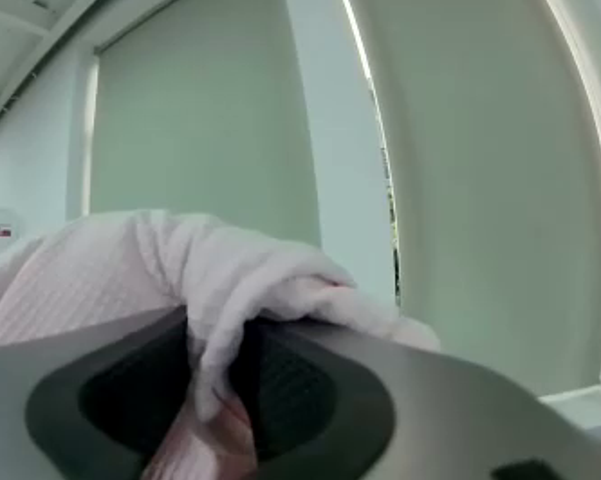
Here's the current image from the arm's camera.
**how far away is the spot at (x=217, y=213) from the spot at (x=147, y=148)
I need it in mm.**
602 mm

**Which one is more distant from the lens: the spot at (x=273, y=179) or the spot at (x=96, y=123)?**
The spot at (x=96, y=123)

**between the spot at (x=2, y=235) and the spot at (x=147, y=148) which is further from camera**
The spot at (x=2, y=235)

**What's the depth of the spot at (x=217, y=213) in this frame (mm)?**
1144 mm

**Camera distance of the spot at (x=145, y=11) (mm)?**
1147 mm

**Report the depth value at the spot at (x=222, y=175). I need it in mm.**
1119 mm

